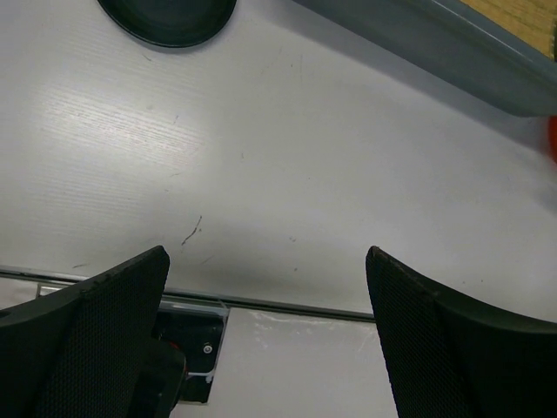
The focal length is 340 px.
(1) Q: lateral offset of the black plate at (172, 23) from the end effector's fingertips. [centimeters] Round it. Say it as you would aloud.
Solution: left by eleven centimetres
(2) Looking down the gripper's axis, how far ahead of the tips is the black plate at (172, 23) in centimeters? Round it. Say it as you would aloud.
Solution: thirty centimetres
